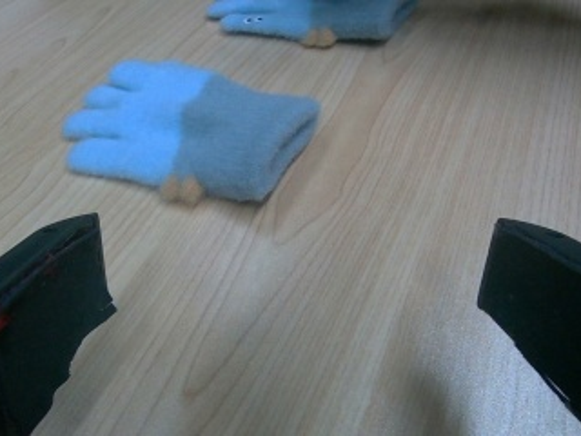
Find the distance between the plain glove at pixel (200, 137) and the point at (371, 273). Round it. about 9 centimeters
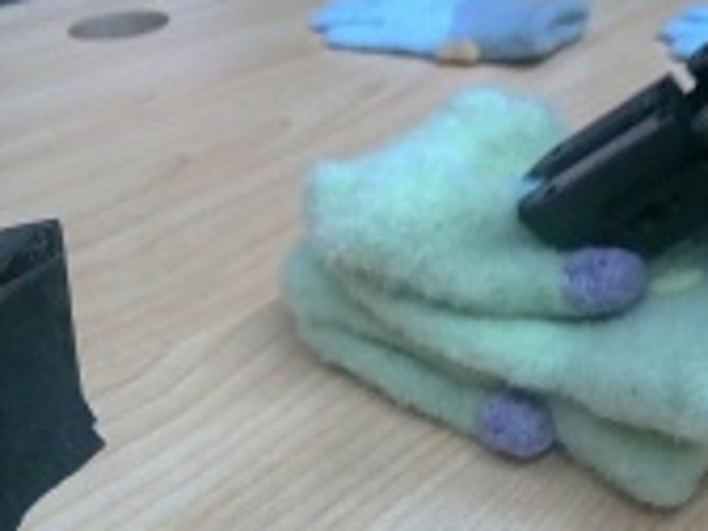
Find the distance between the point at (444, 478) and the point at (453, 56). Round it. about 24 centimeters
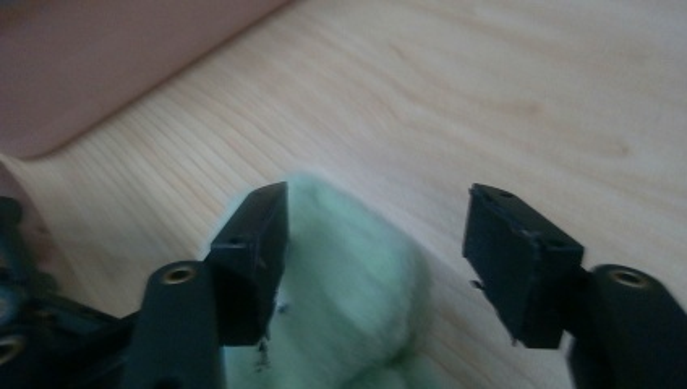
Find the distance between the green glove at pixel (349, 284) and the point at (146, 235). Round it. about 11 centimeters
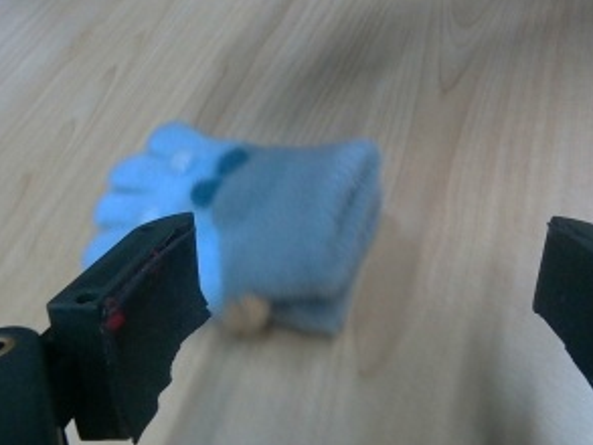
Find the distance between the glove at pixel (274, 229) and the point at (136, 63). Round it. about 21 centimeters
